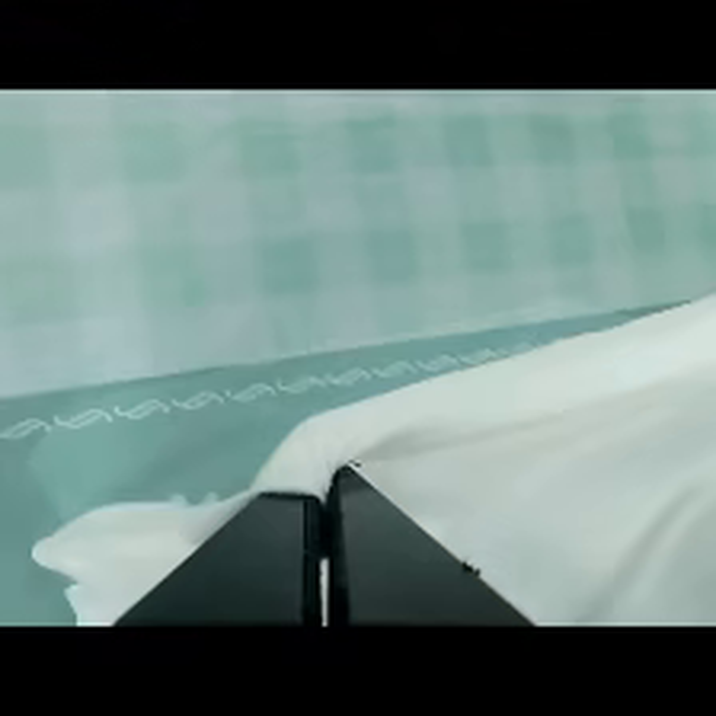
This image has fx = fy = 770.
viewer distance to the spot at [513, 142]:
591 mm
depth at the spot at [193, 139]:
497 mm
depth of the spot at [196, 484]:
476 mm
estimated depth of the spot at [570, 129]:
613 mm
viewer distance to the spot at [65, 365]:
454 mm
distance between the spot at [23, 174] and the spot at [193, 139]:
107 mm
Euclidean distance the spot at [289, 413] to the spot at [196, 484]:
75 mm
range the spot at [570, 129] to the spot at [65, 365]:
427 mm
